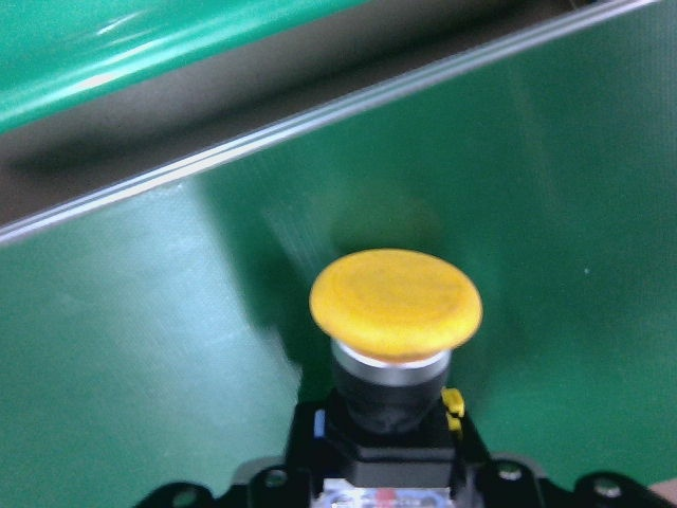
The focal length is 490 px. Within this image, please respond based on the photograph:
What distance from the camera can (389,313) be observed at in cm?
11.8

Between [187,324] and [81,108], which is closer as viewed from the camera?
[187,324]

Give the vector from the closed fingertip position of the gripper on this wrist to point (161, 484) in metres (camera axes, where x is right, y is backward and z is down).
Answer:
(-0.072, -0.004, 0.019)

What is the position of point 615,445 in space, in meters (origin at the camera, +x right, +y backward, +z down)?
(0.090, -0.161, 0.063)

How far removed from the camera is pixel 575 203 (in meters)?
0.128

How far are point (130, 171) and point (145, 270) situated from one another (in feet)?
0.246

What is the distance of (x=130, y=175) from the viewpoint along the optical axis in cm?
19.1

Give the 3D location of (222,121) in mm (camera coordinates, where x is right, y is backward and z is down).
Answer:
(-44, -184, -50)

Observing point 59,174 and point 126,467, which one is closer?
point 126,467

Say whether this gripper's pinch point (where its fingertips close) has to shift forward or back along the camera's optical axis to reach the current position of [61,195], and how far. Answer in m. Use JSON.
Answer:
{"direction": "forward", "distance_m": 0.034}

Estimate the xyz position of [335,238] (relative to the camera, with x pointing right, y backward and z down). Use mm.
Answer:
(-1, -130, -4)

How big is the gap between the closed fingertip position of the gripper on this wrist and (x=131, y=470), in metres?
0.082

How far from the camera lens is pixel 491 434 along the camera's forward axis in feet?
0.520

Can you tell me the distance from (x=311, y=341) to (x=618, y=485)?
0.267ft

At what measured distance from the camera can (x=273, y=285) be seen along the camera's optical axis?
135mm

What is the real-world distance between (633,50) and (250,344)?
0.123 metres

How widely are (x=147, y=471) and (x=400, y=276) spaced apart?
109 millimetres

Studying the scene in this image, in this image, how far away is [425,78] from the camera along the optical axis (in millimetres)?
114

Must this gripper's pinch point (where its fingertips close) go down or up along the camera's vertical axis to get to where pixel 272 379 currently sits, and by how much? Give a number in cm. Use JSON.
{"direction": "up", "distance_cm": 2.0}

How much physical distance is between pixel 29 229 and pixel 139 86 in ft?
0.244

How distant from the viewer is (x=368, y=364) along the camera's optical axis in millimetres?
120

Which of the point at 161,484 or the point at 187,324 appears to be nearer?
the point at 187,324

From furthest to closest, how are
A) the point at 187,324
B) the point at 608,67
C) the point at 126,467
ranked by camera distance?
1. the point at 126,467
2. the point at 187,324
3. the point at 608,67

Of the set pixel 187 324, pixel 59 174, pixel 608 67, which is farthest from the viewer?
pixel 59 174

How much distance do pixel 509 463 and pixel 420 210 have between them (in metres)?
0.064

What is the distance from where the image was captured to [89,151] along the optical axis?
18.7 cm

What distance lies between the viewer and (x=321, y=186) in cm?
12.4
